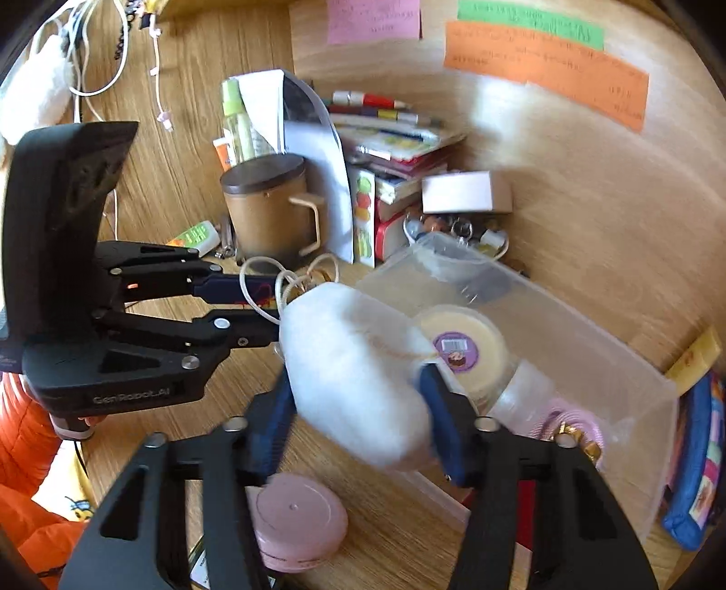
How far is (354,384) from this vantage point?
8.7cm

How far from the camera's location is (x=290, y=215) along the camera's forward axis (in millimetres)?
260

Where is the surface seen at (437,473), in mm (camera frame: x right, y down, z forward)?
(54, 117, 159)

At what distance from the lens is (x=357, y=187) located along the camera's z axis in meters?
0.25

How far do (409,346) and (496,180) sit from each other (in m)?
0.19

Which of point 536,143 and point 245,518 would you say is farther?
point 536,143

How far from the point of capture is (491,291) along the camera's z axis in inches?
8.31

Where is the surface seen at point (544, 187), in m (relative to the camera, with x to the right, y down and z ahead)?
(0.186, -0.115, 0.219)

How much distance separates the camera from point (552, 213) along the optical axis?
22.7 centimetres

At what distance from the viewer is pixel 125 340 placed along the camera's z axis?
8.7cm

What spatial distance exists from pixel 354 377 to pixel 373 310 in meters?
0.03

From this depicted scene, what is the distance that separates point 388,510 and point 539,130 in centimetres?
33.9

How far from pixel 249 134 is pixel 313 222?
0.448ft

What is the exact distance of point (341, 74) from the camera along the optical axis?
0.959ft

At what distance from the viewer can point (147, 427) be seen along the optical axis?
177 millimetres

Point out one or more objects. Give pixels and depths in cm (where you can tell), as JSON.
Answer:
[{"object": "clear plastic box", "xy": [590, 345]}, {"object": "round cream tin", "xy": [463, 345], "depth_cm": 15.8}, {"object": "blue pouch", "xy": [694, 472]}, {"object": "pink round case", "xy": [295, 522]}, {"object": "white drawstring pouch", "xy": [359, 381], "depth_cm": 8.7}]

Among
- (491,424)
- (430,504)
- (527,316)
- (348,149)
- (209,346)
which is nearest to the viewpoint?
(491,424)

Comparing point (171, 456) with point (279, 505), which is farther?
point (279, 505)
